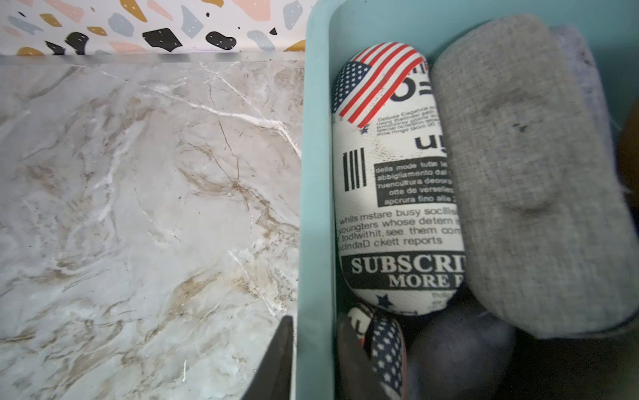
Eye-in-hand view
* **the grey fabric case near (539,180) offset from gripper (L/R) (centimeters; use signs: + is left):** -9.5
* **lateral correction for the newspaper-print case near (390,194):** right
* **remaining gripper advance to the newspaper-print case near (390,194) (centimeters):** 3.8
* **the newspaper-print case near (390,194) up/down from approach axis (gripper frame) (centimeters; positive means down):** -4.0
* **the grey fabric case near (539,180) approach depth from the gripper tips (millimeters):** 27
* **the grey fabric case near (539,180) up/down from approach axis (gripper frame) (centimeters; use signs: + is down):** -5.2
